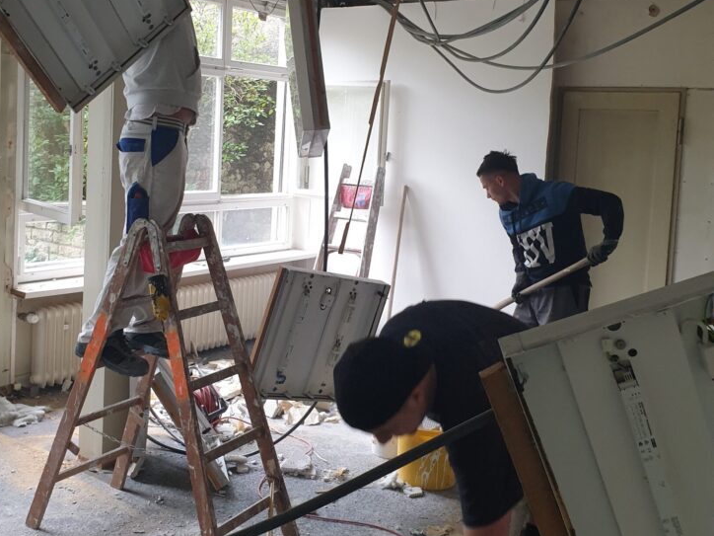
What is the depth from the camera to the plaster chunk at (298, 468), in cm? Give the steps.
Edges: (281, 470), (315, 468)
Physical size parallel to the image plane ≈ 17.0 cm
Apparent size = √((315 - 281)² + (470 - 468)²) = 34 px
Focal length ≈ 840 px
Depth = focal length · physical size / apparent size = 840 · 17.0 / 34 = 420.0 cm
